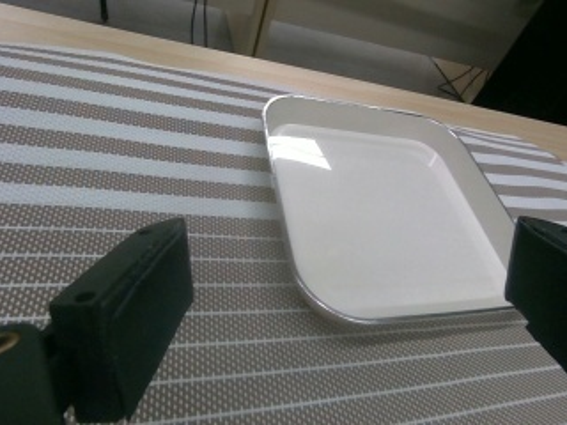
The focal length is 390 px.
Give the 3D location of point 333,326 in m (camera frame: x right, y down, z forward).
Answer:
(0.023, 0.051, 0.171)

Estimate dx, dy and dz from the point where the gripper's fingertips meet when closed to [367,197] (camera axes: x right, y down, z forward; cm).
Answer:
(3.3, -1.7, 11.8)

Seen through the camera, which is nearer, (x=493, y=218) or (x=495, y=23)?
(x=493, y=218)

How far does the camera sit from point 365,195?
0.23 meters

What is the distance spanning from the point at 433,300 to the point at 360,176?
0.09 meters

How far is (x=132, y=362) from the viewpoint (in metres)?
0.07

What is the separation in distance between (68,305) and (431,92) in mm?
2078

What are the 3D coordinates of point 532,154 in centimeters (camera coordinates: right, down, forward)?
(22.9, -5.3, 33.5)

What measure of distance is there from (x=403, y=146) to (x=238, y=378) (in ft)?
0.66

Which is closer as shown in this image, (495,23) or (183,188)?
(183,188)

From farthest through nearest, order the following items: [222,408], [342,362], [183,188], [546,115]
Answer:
1. [546,115]
2. [183,188]
3. [342,362]
4. [222,408]

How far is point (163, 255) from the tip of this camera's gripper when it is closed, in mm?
53

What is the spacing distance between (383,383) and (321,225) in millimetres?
83

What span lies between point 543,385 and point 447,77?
2177mm

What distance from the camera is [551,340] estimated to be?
0.253 feet

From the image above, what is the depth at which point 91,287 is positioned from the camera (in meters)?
0.07

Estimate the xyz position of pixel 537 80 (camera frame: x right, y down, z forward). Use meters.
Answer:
(0.823, -0.428, 1.178)

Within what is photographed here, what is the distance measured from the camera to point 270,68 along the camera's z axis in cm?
33.6

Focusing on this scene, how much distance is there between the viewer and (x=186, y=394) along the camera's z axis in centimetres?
13.8

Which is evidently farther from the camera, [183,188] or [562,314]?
[183,188]

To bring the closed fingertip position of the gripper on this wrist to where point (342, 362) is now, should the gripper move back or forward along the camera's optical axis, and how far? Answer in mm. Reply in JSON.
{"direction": "forward", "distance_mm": 48}

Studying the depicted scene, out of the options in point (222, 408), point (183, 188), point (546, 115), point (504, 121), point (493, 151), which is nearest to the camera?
point (222, 408)

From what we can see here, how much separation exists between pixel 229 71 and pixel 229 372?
24.0cm

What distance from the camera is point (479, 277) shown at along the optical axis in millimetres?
213

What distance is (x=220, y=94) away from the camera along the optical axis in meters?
0.26

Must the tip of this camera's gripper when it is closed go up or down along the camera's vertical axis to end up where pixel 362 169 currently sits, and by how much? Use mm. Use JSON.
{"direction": "up", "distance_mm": 36}

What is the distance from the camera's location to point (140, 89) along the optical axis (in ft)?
0.77
